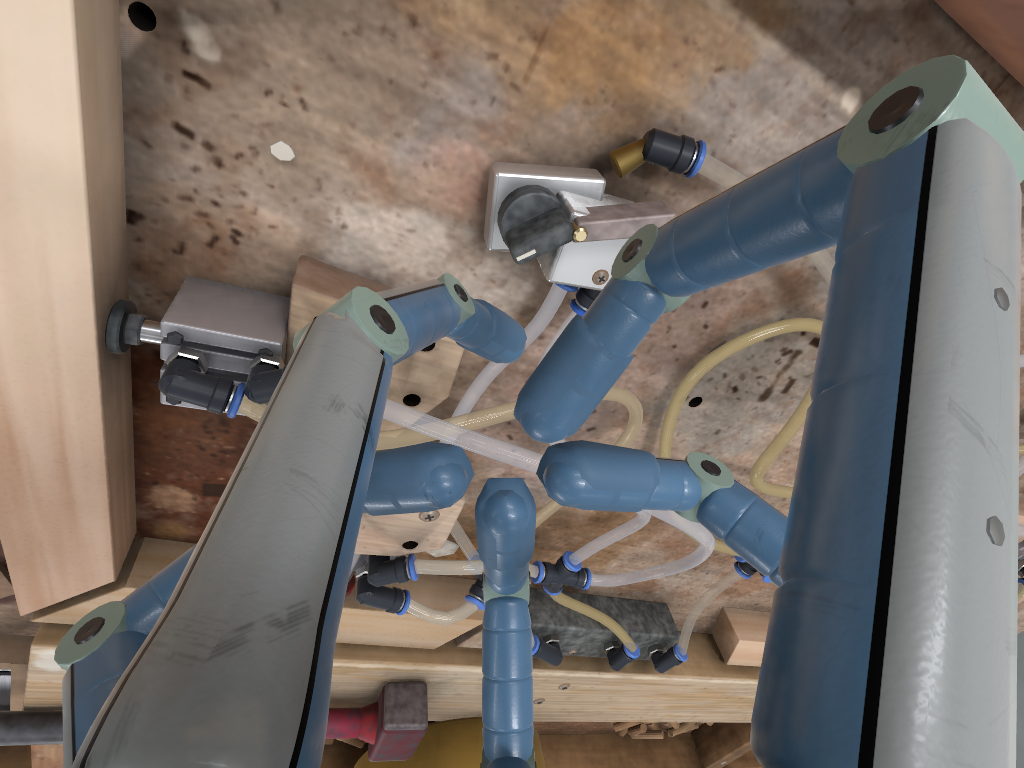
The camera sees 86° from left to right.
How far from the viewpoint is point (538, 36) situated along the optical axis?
213mm

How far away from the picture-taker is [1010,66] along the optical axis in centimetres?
24.3

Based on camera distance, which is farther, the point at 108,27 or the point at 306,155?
the point at 306,155

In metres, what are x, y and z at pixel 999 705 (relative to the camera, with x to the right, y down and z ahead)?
(0.032, 0.021, 0.036)

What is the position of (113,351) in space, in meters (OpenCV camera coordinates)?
(-0.171, -0.014, 0.234)

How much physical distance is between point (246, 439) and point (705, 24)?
30.5 centimetres

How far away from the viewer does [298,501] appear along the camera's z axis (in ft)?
0.180

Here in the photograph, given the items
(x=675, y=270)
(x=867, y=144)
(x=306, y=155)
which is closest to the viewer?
(x=867, y=144)

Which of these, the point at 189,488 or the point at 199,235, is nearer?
the point at 199,235

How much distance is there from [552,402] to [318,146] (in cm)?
17.7

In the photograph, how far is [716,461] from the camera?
13.8 cm

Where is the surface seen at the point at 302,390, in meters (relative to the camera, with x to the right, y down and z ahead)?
(-0.026, 0.001, 0.069)

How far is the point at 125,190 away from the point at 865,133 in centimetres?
25.8

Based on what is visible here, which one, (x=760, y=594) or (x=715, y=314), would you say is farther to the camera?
(x=760, y=594)

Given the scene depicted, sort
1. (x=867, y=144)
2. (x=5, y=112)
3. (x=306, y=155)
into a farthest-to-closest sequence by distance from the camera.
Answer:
(x=306, y=155), (x=5, y=112), (x=867, y=144)

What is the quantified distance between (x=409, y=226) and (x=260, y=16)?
9.2cm

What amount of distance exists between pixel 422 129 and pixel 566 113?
0.202 ft

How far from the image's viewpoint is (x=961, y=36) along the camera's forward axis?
0.241 metres

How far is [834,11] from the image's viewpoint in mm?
226

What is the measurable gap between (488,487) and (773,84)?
0.227 metres

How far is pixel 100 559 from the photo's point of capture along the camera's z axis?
0.992ft

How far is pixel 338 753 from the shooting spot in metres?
0.579

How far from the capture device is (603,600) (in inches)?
19.39
